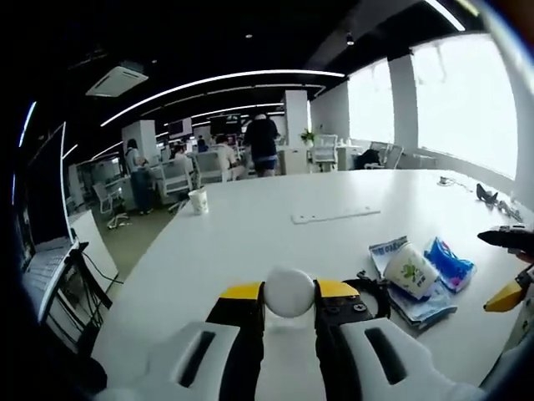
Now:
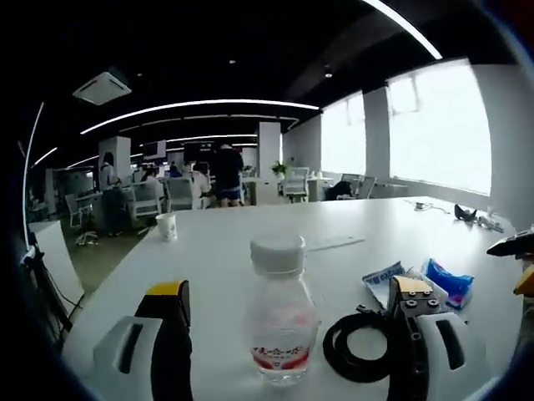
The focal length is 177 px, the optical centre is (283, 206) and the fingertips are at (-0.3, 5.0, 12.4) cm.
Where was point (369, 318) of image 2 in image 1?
[365, 284]
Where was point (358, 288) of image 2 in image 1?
[364, 256]
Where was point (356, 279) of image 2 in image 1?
[364, 247]
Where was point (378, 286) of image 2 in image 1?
[381, 257]
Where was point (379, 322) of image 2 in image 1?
[373, 289]
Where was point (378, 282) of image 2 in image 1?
[382, 253]
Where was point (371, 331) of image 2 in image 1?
[366, 296]
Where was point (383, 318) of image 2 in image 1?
[378, 287]
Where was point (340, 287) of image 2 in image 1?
[348, 253]
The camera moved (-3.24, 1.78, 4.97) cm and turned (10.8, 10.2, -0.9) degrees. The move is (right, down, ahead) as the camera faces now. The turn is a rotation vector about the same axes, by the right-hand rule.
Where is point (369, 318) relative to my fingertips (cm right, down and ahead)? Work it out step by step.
In image 1: (365, 284)
Lens distortion: too large to triangulate
Depth by eye ~ 19.7 cm
Right of the camera ~ 12.5 cm
Down from the camera ~ 16.4 cm
Offset = (right, down, depth) - fingertips = (12.5, 16.4, 19.7) - (-0.3, 5.0, 12.4) = (12.8, 11.4, 7.3) cm
Would closing now pinch that exact spot? no
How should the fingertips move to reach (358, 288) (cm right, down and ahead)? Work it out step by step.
In image 1: (364, 256)
Lens distortion: too large to triangulate
Depth by eye ~ 28.9 cm
Right of the camera ~ 14.3 cm
Down from the camera ~ 15.7 cm
Offset = (right, down, depth) - fingertips = (14.3, 15.7, 28.9) - (-0.3, 5.0, 12.4) = (14.6, 10.7, 16.5) cm
Would closing now pinch that exact spot? no
